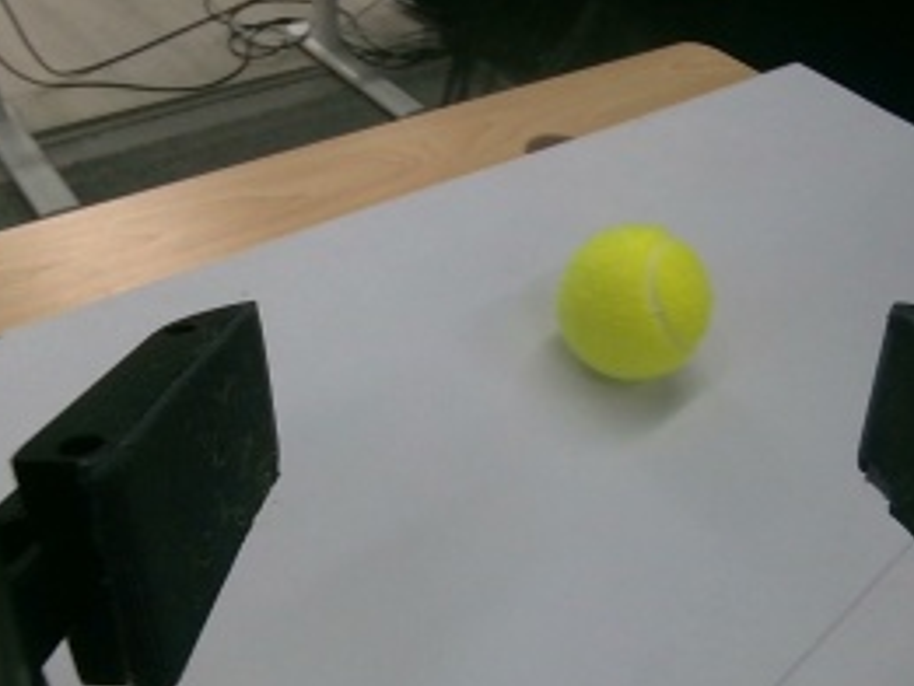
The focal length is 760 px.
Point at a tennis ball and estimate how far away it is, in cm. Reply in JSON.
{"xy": [632, 288], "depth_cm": 30.1}
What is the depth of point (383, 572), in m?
0.266
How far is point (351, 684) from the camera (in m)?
0.240
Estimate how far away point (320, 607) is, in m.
0.255
